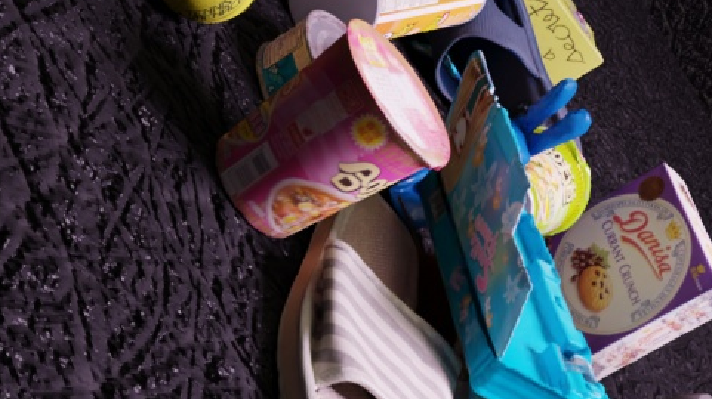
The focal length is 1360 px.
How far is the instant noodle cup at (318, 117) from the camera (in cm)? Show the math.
Edge pixels: (248, 222), (415, 71)
Physical span ≈ 13.0 cm
Span in pixels = √((415 − 248)² + (222 − 71)²) = 225 px
Distance from the camera = focal length × physical span ÷ span in pixels = 1360 × 13.0 ÷ 225 = 78.6 cm
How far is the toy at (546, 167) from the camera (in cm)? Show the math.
Edge pixels: (387, 191), (590, 191)
Physical span ≈ 15.3 cm
Span in pixels = 590 − 387 = 203 px
Distance from the camera = focal length × physical span ÷ span in pixels = 1360 × 15.3 ÷ 203 = 102.5 cm
